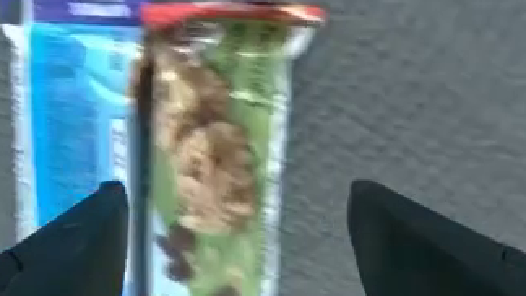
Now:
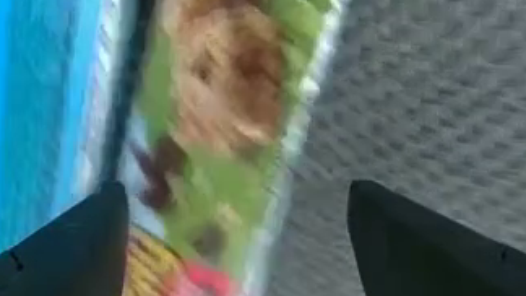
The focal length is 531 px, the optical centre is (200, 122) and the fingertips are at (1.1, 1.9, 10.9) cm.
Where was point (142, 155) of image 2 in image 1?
[162, 240]
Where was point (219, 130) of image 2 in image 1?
[215, 212]
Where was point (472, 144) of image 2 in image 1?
[413, 183]
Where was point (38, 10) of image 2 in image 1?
[67, 147]
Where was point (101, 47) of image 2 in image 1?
[117, 166]
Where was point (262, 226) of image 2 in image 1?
[265, 277]
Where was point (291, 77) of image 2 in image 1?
[259, 163]
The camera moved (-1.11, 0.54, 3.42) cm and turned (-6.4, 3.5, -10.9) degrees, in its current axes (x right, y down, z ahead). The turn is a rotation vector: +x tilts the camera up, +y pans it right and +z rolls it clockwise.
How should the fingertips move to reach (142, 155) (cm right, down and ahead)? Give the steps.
Same point in image 1: (162, 240)
Lens distortion: small
Without the rotation = (162, 240) rotated by (6.4, -3.5, 10.9) degrees = (114, 168)
Disparity in x = 114 - 142 = -28 px
Pixels from centre = 114 - 200 = -86 px
Depth = (focal length · move right - pixels from centre · move ahead) / disparity = (531 · (-1.11) - (-86) · 3.42) / (-28) = (-589.41 - (-294.12)) / (-28) = -295.29 / (-28) = 10.5 cm
Right of the camera = (x - centre x) · depth / focal length = (142 - 200) · 10.5 / 531 = -1.1 cm
Down from the camera = (y - centre y) · depth / focal length = (155 - 122) · 10.5 / 531 = 0.7 cm
Offset = (right, down, depth) - fingertips = (-1.1, 0.7, 10.5) - (1.1, 1.9, 10.9) = (-2.2, -1.2, -0.4) cm
Between the fingers? maybe
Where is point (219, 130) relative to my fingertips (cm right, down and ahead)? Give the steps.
Same point in image 1: (215, 212)
Lens distortion: small
Without the rotation = (215, 212) rotated by (6.4, -3.5, 10.9) degrees = (171, 150)
Disparity in x = 171 - 219 = -48 px
Pixels from centre = 171 - 200 = -29 px
Depth = (focal length · move right - pixels from centre · move ahead) / disparity = (531 · (-1.11) - (-29) · 3.42) / (-48) = (-589.41 - (-99.18)) / (-48) = -490.23 / (-48) = 10.2 cm
Right of the camera = (x - centre x) · depth / focal length = (219 - 200) · 10.2 / 531 = 0.4 cm
Down from the camera = (y - centre y) · depth / focal length = (130 - 122) · 10.2 / 531 = 0.2 cm
Offset = (right, down, depth) - fingertips = (0.4, 0.2, 10.2) - (1.1, 1.9, 10.9) = (-0.7, -1.7, -0.7) cm
Between the fingers? no
